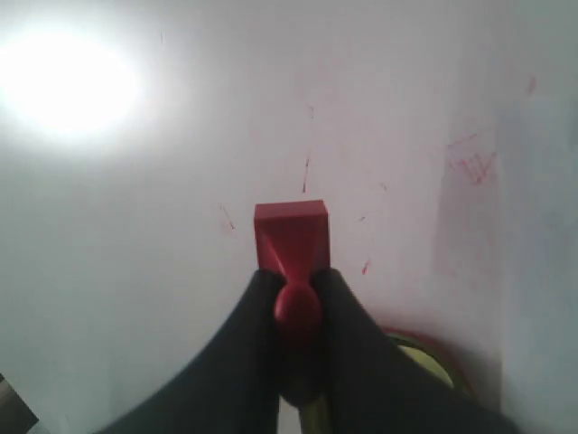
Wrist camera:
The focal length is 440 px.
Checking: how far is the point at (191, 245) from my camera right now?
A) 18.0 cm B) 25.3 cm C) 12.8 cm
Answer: B)
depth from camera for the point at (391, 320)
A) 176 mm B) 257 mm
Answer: A)
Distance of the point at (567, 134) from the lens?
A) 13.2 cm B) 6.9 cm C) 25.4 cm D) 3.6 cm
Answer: A)
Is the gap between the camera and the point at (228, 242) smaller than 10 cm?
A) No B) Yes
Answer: A)
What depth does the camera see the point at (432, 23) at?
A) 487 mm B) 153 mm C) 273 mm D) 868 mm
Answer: B)
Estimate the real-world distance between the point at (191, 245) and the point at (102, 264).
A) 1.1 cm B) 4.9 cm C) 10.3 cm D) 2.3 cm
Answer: C)
